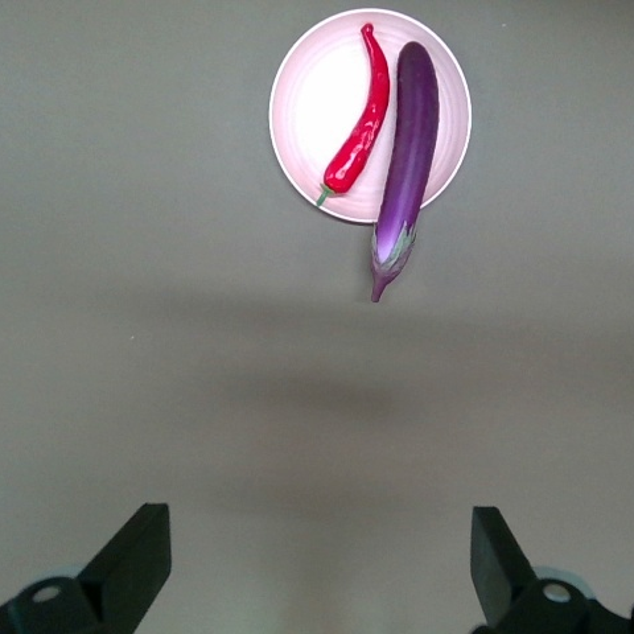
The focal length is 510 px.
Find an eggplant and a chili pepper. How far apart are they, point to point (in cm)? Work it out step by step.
Eggplant: at (418, 119), depth: about 47.1 cm
Chili pepper: at (346, 165), depth: about 49.7 cm
Difference across the image: about 7.5 cm
Depth difference = 49.7 - 47.1 = 2.6 cm
Straight-line distance = sqrt(difference across the image^2 + depth difference^2) = sqrt(7.5^2 + 2.6^2) = 7.9 cm
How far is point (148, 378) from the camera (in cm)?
56.7
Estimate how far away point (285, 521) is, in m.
0.611
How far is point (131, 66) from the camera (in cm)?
49.9
